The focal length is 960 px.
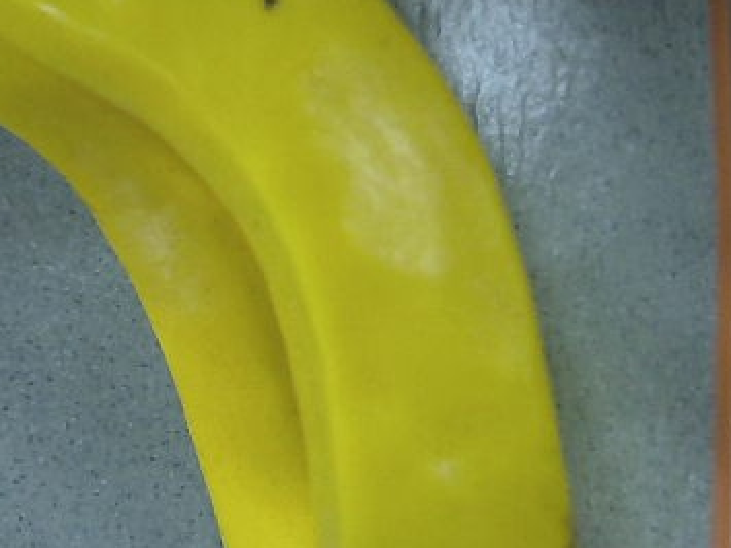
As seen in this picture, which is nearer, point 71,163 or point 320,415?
point 320,415

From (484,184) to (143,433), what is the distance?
4.82 inches

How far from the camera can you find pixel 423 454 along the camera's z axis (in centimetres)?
14.0

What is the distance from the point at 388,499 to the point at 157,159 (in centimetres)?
7.9

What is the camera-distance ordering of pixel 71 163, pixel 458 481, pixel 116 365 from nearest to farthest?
1. pixel 458 481
2. pixel 71 163
3. pixel 116 365

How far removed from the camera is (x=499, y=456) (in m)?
0.142

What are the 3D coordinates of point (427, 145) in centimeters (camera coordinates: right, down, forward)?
(0.9, -2.0, 14.5)

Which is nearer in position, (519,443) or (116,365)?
(519,443)

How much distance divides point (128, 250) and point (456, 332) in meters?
0.082

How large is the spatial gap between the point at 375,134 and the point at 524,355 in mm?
41

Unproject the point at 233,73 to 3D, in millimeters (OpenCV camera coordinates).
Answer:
(-20, -30, 142)

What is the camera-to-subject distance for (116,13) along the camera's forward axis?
145mm

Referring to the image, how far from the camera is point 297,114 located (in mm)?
141

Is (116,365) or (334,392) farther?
(116,365)

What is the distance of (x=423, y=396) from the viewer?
14.1cm

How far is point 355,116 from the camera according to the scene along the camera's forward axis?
142 millimetres

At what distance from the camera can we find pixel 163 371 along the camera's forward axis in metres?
0.232

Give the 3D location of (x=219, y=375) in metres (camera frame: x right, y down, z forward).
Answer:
(-0.030, 0.021, 0.194)

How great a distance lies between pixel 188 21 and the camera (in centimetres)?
14.3

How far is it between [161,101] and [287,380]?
64 mm

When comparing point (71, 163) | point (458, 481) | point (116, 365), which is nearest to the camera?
point (458, 481)

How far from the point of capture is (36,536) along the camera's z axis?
0.240 m
